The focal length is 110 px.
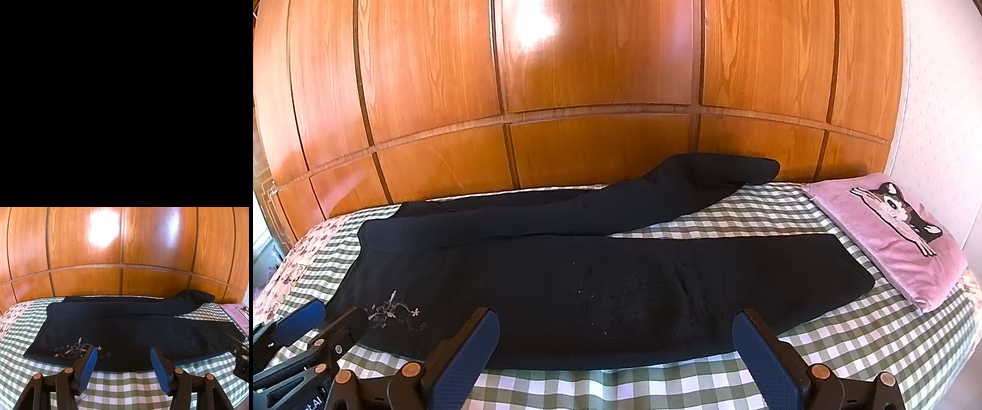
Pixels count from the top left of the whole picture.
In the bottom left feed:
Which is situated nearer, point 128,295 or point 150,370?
point 150,370

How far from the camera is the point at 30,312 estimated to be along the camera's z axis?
413 mm

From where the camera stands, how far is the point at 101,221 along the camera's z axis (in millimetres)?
441

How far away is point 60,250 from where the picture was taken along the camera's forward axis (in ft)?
1.63

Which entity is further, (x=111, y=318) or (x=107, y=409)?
(x=111, y=318)

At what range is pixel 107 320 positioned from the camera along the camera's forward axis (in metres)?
0.39

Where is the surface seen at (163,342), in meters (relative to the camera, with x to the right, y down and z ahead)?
(0.115, 0.099, 0.309)

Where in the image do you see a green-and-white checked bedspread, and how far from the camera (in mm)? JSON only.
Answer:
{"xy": [122, 388], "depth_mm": 193}

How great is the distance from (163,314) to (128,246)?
14.85 inches

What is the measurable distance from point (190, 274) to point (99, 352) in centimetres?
66.2

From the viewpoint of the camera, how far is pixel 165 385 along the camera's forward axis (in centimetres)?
6.7

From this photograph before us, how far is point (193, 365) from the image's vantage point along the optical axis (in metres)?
0.24

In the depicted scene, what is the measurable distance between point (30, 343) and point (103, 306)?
29.7 centimetres

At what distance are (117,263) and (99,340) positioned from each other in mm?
412

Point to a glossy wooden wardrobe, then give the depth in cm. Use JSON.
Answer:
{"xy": [122, 244], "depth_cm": 51.2}

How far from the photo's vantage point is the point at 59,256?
0.51 m

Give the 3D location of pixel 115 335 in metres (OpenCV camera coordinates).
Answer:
(-0.025, 0.080, 0.326)

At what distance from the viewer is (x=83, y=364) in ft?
0.27

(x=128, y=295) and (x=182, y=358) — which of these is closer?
(x=182, y=358)
